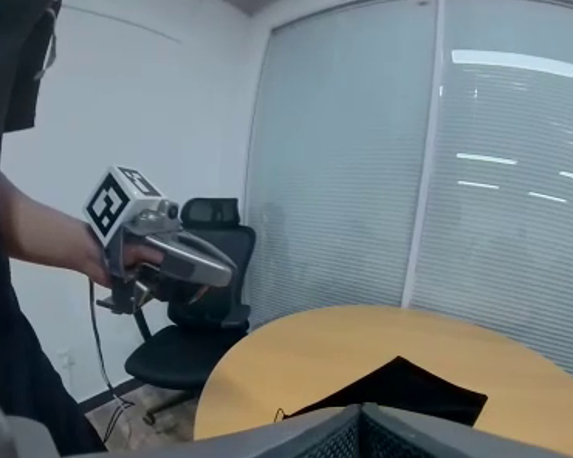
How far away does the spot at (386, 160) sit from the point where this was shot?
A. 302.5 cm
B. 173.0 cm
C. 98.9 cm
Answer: C
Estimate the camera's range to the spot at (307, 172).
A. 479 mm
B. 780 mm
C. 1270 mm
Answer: C
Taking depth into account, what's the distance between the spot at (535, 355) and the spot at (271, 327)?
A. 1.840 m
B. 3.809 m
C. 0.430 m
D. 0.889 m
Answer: D
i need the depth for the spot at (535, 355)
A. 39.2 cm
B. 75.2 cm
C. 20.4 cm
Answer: A
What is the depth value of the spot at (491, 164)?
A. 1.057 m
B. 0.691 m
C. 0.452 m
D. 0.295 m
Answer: B
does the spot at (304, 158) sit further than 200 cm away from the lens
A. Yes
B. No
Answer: B
